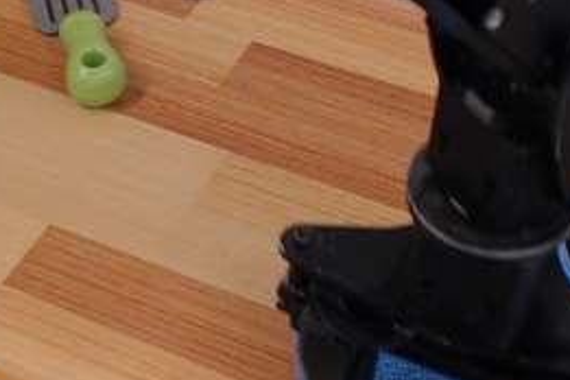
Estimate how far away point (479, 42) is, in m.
0.235
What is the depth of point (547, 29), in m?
0.242
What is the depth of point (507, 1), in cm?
23.1
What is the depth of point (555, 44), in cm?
24.7
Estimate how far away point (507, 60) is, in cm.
24.4
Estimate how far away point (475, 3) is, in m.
0.231
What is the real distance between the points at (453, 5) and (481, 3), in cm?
1.0
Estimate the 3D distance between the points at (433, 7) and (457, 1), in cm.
0.9
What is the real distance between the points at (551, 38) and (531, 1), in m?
0.013
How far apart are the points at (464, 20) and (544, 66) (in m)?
0.032
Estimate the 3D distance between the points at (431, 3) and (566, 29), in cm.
3.4
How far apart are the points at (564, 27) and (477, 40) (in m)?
0.022
